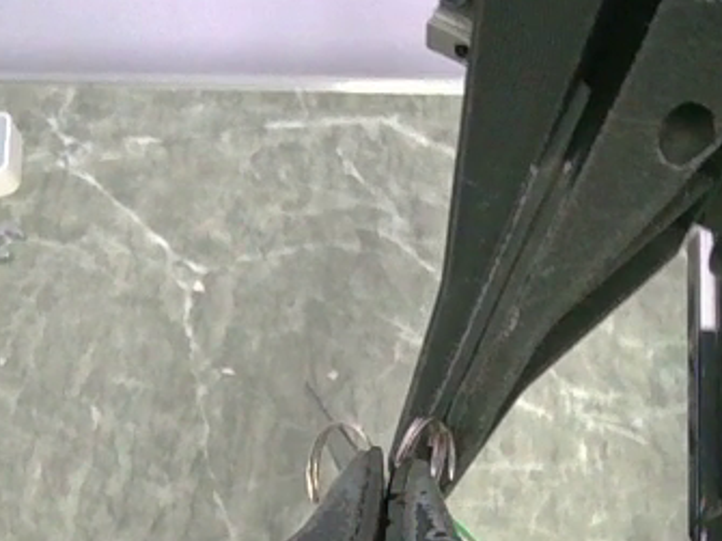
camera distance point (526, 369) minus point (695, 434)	-13 inches
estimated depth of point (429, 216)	25 inches
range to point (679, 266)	23 inches
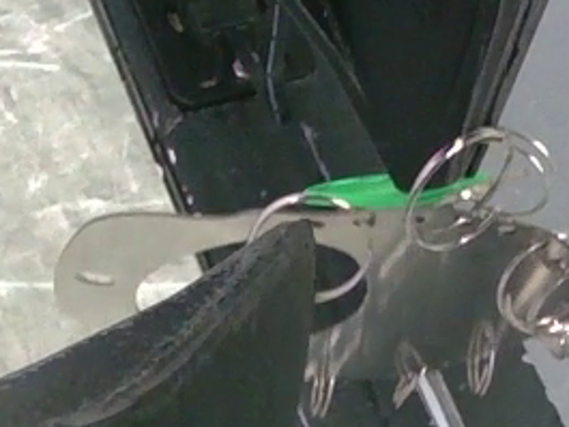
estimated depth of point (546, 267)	7 inches
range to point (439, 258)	7 inches
